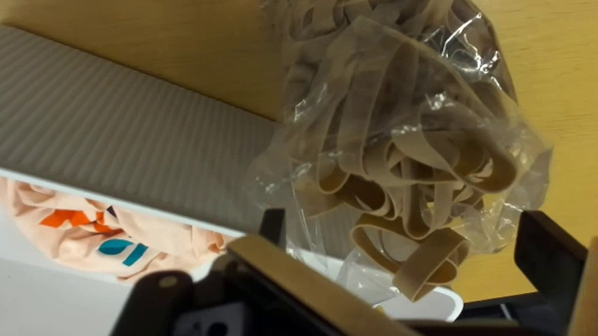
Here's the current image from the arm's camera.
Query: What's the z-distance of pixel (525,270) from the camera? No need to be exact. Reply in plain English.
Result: Measured from the camera, pixel (525,270) is 152 millimeters away.
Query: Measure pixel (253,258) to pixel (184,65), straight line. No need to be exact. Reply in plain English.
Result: From pixel (253,258) to pixel (184,65) it is 284 millimeters.
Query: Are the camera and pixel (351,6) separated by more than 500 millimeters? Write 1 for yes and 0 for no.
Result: 0
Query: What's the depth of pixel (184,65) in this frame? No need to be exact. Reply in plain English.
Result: Measured from the camera, pixel (184,65) is 359 millimeters away.
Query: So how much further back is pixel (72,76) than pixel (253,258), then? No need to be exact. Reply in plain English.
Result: The depth offset of pixel (72,76) relative to pixel (253,258) is 199 millimeters.
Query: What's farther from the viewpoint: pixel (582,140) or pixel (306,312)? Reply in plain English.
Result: Comparing pixel (582,140) with pixel (306,312), the object at greater depth is pixel (582,140).
